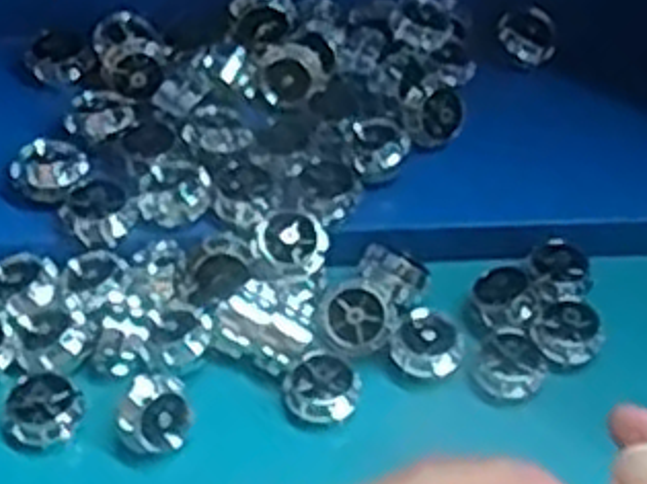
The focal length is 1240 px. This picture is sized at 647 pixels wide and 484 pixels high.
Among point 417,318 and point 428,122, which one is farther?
point 428,122

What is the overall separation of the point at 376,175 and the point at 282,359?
80 millimetres

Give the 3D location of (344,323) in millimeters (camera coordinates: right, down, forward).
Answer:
(7, 27, 419)

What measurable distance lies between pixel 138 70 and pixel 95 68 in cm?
1.7

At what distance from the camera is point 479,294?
0.442 m

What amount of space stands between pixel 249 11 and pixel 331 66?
0.125ft

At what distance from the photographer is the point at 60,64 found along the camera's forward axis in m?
0.492

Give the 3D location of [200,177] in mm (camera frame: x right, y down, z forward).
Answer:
(-44, -23, 449)

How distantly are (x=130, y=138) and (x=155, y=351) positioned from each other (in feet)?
0.291

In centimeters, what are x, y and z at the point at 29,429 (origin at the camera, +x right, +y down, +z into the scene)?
(-9.3, 6.0, 40.3)

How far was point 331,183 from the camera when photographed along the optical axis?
45.1 centimetres

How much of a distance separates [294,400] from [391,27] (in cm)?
15.9

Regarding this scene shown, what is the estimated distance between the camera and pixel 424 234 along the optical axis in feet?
1.471

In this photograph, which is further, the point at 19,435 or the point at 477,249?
the point at 477,249

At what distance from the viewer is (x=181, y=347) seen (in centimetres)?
42.0

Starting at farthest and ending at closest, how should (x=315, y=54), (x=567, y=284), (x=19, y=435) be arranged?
(x=315, y=54) > (x=567, y=284) > (x=19, y=435)

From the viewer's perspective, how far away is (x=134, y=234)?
1.448ft

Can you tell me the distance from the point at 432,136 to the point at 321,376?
0.111 m

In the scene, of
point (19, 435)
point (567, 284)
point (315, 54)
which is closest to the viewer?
point (19, 435)

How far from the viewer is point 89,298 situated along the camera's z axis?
0.433 meters

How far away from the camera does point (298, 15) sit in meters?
0.492

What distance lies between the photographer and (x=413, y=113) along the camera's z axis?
0.469m
